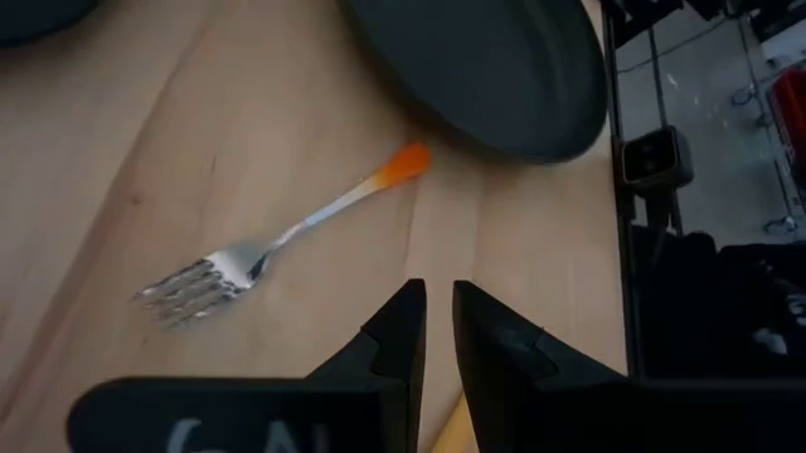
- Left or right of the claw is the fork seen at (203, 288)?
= left
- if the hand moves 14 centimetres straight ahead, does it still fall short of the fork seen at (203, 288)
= no
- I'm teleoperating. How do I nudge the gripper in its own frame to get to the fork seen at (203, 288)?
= 9.8 centimetres left, then 2.8 centimetres down, then 5.9 centimetres forward
